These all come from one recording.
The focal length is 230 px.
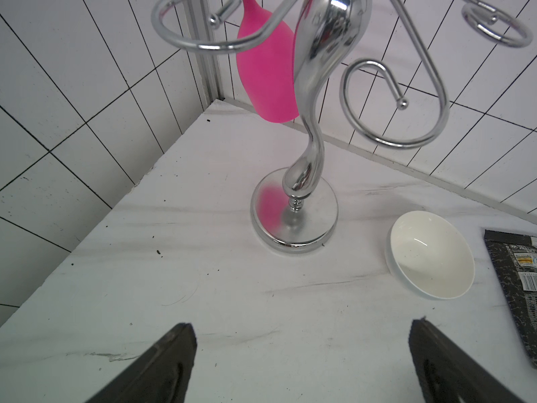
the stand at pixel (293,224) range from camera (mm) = 356
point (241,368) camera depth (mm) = 277
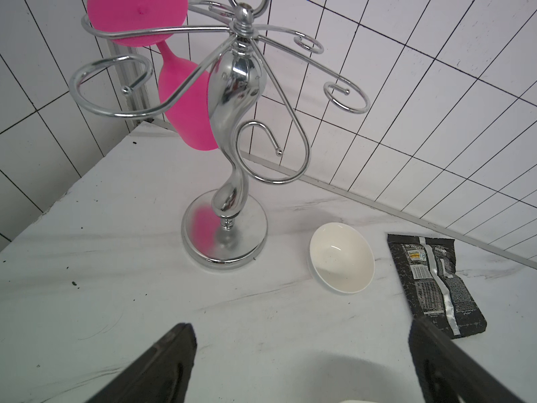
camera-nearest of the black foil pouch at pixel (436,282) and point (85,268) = point (85,268)
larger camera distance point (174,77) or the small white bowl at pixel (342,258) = small white bowl at pixel (342,258)
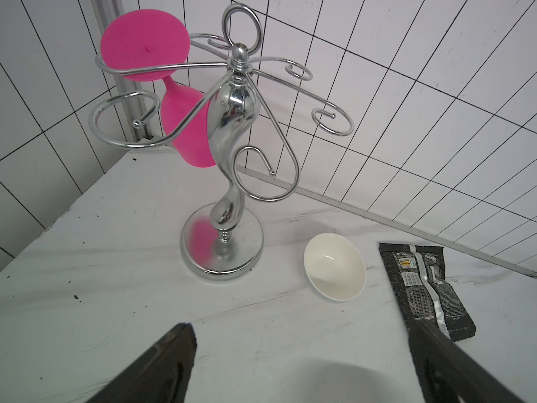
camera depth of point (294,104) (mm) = 446
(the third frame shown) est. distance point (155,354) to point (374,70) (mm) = 439
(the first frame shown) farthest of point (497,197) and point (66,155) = point (497,197)
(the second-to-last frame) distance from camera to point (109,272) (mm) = 356
